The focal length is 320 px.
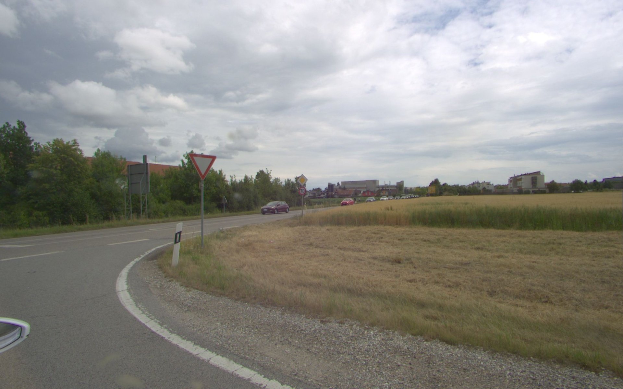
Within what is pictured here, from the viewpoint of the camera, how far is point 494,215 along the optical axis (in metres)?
15.6

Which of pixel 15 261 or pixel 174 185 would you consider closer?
pixel 15 261

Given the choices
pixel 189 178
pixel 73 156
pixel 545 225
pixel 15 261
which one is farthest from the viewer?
pixel 189 178

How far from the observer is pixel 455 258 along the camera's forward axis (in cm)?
834

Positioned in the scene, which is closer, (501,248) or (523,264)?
(523,264)

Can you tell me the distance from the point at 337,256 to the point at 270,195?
5156 cm

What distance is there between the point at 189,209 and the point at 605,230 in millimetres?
37722

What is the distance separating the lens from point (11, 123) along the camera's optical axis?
31061 mm

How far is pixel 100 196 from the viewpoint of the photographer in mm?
29758

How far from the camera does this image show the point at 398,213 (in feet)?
54.3

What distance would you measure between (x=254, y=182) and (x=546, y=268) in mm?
59874

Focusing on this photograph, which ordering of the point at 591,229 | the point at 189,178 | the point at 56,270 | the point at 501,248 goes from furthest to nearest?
the point at 189,178, the point at 591,229, the point at 501,248, the point at 56,270

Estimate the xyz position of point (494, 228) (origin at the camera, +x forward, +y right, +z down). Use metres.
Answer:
(14.94, 8.57, 1.26)

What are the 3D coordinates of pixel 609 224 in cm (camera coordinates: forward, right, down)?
(1342, 1253, 96)

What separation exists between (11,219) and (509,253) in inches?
1344

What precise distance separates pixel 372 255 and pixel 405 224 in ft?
26.0

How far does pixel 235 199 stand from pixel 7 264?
39.6 meters

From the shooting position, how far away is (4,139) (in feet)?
97.2

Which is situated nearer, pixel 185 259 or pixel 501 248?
pixel 185 259

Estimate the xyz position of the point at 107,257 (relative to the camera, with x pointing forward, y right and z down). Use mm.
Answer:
(8630, -5541, 1490)

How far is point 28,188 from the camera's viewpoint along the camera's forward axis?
29079mm

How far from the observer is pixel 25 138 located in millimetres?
30164

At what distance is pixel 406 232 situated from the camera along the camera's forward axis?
13595 mm
